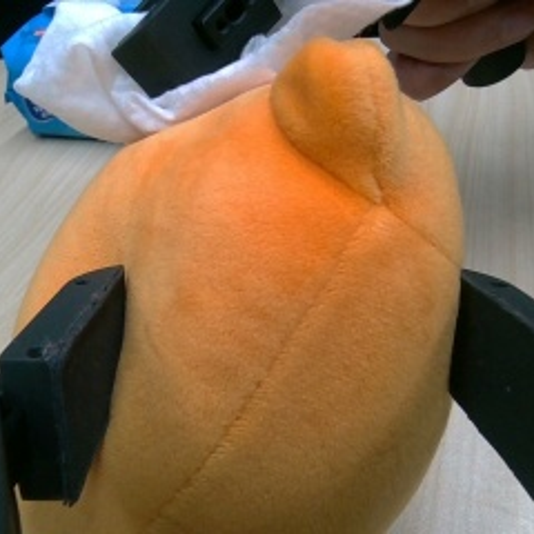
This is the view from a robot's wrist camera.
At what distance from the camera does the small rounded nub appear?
Roughly 7.2 centimeters
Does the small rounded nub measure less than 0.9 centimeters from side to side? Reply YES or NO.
NO
